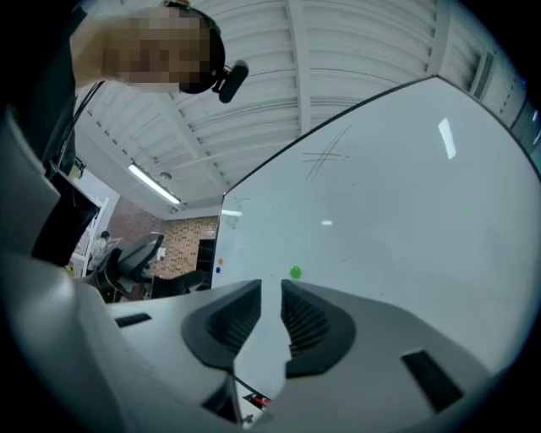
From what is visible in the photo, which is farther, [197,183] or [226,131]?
[197,183]

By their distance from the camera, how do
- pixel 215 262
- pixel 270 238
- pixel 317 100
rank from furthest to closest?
pixel 317 100 → pixel 215 262 → pixel 270 238

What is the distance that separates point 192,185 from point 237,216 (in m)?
2.448

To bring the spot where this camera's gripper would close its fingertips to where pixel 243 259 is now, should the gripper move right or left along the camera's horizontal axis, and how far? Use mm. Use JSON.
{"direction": "left", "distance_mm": 89}

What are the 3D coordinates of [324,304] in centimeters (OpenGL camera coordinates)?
(3.1, -5.2, -6.2)

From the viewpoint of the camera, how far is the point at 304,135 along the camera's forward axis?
0.434 meters

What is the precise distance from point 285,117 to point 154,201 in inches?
138.30

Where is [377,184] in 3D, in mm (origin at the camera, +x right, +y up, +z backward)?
(233, 65, -227)

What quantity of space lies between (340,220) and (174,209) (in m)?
3.902

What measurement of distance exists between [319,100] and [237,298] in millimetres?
1794

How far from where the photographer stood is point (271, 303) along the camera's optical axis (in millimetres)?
307

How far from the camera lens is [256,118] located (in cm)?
132.1

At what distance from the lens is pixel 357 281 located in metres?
0.200

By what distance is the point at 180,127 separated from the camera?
1.188m

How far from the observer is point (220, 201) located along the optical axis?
2.819 m

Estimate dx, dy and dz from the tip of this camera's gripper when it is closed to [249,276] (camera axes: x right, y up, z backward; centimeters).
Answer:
(-6.1, -15.0, -28.9)

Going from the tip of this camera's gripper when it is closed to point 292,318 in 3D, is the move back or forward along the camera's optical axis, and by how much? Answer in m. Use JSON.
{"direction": "back", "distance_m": 0.023}

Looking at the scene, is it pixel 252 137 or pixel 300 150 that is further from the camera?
pixel 252 137

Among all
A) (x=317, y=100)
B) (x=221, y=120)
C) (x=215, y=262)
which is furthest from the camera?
(x=221, y=120)

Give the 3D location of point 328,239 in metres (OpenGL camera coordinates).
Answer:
(0.130, -0.056, -0.269)

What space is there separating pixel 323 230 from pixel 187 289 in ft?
0.989

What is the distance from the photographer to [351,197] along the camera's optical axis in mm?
262

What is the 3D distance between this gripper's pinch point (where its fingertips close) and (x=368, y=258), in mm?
219

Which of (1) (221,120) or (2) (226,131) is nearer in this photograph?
(1) (221,120)

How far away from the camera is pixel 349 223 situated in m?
0.248

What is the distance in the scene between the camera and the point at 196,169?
2.013 metres

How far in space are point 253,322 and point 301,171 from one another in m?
0.397
